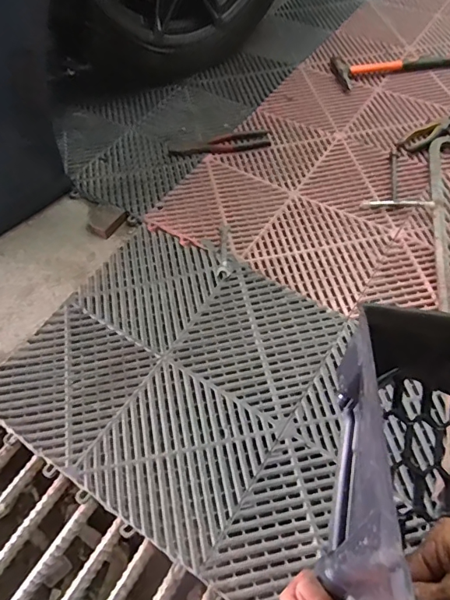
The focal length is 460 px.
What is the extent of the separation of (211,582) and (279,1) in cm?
149.9

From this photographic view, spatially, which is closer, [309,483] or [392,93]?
[309,483]

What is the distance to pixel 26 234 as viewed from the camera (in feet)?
2.79

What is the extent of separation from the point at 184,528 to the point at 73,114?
0.90 meters

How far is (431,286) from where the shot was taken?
2.370 feet

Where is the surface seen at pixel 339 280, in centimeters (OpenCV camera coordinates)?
(18.5, -3.2, 73.8)

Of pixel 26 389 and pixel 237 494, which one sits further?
pixel 26 389

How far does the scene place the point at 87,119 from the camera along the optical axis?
1029mm

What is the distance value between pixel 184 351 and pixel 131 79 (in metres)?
0.68

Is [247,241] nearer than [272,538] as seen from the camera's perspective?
No

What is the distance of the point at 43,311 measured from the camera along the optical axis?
0.75 m

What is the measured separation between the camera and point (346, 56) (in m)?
1.15

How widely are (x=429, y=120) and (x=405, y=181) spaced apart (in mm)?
208

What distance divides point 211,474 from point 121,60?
33.78 inches

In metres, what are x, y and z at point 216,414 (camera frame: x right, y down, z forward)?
(-0.011, 0.155, 0.623)

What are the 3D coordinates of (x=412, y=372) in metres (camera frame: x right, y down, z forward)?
(0.172, 0.066, 0.421)

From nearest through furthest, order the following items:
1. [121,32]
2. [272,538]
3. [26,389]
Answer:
[272,538]
[26,389]
[121,32]

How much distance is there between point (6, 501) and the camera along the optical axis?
58.7 cm

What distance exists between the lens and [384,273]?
744mm

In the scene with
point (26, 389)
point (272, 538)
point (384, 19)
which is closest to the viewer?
point (272, 538)

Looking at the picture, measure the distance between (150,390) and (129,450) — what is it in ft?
0.29

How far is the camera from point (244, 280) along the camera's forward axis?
0.74 m

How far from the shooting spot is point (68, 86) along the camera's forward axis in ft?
2.74
